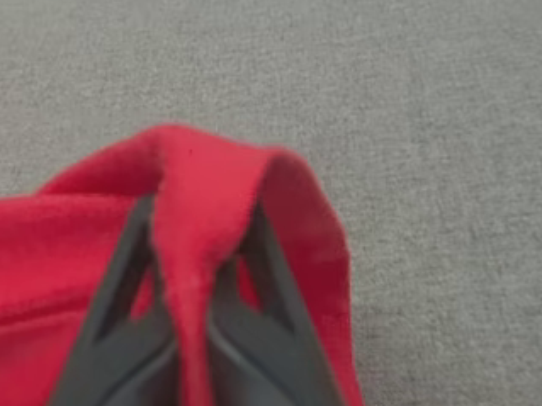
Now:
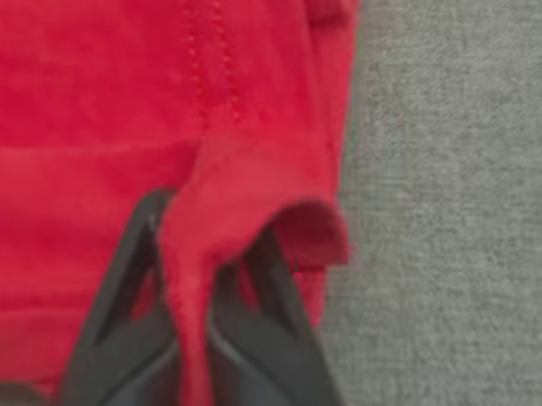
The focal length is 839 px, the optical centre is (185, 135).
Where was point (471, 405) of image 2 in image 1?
out of view
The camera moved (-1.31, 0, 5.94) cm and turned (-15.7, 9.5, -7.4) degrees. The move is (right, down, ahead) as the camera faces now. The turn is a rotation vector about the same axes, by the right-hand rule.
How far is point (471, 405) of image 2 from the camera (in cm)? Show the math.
Match in image 1: out of view, so can't triangulate
Estimated depth ≈ 12.8 cm
